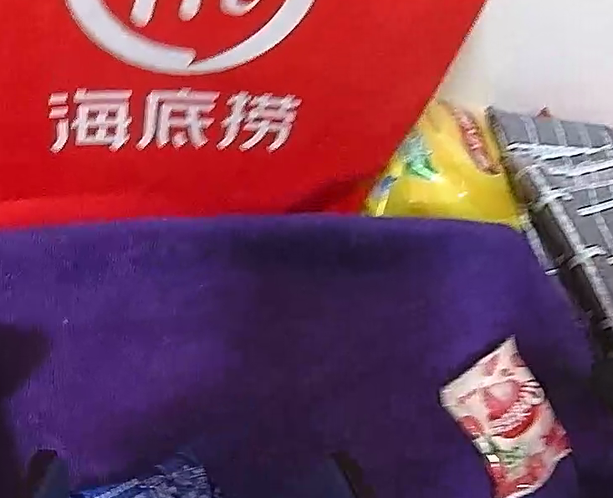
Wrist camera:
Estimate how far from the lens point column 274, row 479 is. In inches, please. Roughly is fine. 8 inches.
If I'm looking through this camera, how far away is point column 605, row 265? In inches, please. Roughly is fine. 11 inches.
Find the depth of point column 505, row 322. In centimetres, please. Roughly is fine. 29 centimetres.
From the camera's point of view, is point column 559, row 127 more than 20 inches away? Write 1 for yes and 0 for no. 0
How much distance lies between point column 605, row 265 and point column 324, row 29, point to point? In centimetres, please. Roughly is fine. 23 centimetres.
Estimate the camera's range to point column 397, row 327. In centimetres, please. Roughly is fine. 26 centimetres.
